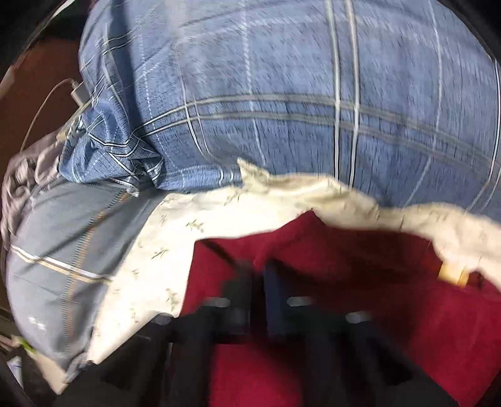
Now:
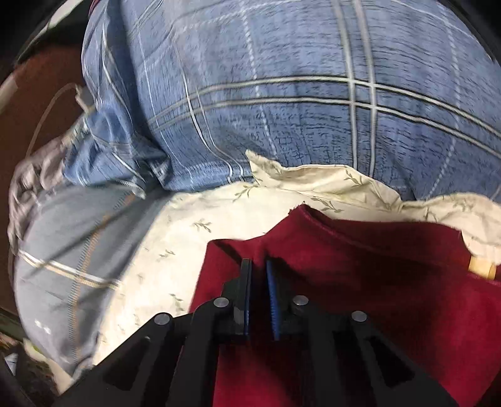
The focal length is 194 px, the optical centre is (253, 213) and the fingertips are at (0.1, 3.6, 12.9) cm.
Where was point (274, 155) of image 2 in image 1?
[263, 164]
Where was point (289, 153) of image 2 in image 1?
[277, 163]
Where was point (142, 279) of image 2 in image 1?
[137, 275]
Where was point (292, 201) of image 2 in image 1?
[279, 206]
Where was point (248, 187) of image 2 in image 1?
[238, 192]
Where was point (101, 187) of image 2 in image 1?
[95, 184]
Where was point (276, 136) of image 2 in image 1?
[266, 148]
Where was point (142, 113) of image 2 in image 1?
[139, 116]
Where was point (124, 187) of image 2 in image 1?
[119, 186]
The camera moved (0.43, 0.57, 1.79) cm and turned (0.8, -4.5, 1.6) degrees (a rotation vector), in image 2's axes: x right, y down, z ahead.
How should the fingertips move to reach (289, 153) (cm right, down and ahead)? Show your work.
Match in image 1: (277, 163)
Lens distortion: too large to triangulate
Depth ≈ 15.3 cm
Right of the camera ≈ 3.0 cm
Down from the camera ≈ -4.9 cm
From the fingertips = (right, down, depth) - fingertips = (3.0, -4.9, 15.3) - (0.1, 3.6, 12.9) = (2.9, -8.5, 2.4) cm
Would closing now pinch that exact spot? no
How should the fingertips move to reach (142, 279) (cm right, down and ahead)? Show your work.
Match in image 1: (137, 275)
Lens distortion: too large to triangulate
Depth ≈ 17.8 cm
Right of the camera ≈ -12.1 cm
Down from the camera ≈ 7.3 cm
From the fingertips = (right, down, depth) - fingertips = (-12.1, 7.3, 17.8) - (0.1, 3.6, 12.9) = (-12.2, 3.7, 4.9) cm
Would closing now pinch that exact spot? no
